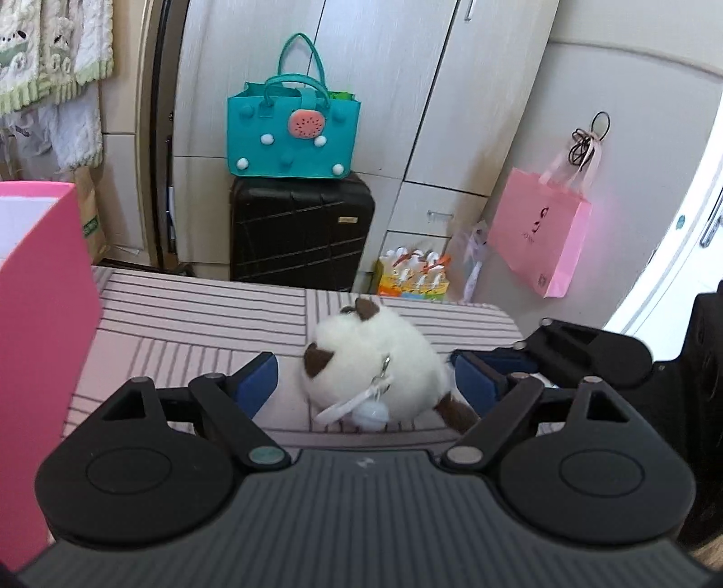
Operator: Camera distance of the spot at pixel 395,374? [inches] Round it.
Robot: 7 inches
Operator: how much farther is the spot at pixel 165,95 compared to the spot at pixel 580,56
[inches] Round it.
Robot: 7 inches
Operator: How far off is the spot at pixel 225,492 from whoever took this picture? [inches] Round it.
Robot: 2 inches
